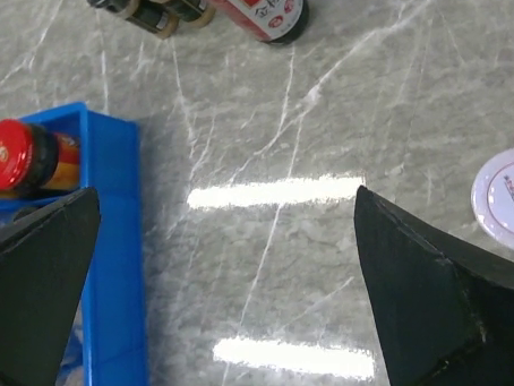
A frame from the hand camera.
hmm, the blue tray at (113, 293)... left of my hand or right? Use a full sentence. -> For alignment with the blue tray at (113, 293), the direction of travel is left.
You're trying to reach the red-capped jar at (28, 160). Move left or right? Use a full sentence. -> To grasp the red-capped jar at (28, 160), the jaws have to slide left.
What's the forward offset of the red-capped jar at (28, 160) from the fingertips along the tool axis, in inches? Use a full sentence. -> Only counting the approach direction, the red-capped jar at (28, 160) is forward of the fingertip plane by 6.3 in.
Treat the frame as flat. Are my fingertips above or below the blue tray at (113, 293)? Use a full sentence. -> In the frame, the fingertips are above the blue tray at (113, 293).
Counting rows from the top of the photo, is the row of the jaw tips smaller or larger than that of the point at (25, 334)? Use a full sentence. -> The row number is smaller for the jaw tips.
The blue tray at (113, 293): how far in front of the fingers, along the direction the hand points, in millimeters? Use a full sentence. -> The fingertips would come level with the blue tray at (113, 293) after a forward move of 84 mm.
